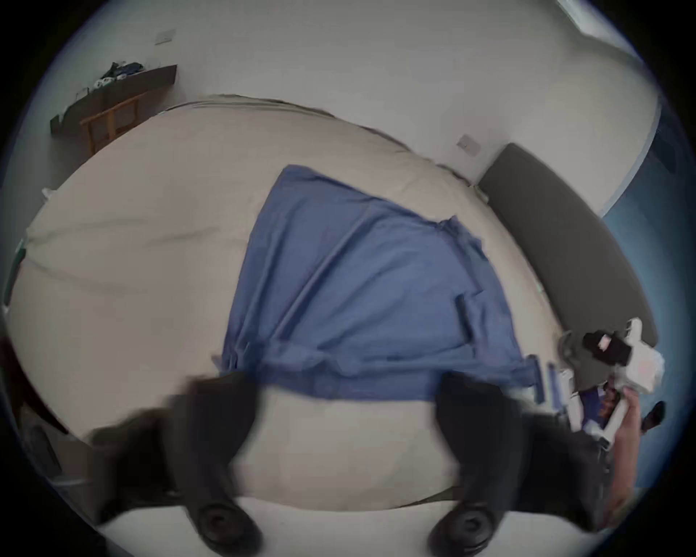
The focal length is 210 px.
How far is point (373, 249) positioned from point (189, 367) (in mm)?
340

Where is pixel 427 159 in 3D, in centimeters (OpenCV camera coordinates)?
(53.5, -81.1, 117.3)

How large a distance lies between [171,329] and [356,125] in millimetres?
1331

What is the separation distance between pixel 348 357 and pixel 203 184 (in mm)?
408

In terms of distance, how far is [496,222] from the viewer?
3.101 ft

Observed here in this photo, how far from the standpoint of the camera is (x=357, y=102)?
0.913 meters

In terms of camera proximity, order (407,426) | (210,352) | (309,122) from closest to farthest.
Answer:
(210,352)
(407,426)
(309,122)

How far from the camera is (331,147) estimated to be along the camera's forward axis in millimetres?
626

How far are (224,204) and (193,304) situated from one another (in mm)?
194

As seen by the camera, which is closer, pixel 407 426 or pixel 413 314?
pixel 407 426

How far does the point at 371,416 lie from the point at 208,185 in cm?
47.5

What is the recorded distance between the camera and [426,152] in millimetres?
1158

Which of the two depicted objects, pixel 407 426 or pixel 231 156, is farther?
pixel 231 156

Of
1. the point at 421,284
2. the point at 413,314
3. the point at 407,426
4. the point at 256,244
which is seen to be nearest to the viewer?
the point at 407,426

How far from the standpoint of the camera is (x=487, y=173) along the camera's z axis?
45.86 inches

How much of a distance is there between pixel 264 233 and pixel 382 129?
1198mm

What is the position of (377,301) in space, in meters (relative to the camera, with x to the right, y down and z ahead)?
(0.044, 0.033, 0.309)

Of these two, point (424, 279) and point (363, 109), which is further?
point (363, 109)

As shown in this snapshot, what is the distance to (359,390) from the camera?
0.224m

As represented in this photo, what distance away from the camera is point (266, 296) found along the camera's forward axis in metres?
0.244

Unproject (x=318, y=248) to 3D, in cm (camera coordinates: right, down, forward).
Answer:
(-4.8, -5.0, 32.6)

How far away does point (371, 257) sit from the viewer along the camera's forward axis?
36.3 cm

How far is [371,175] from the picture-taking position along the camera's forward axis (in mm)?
585
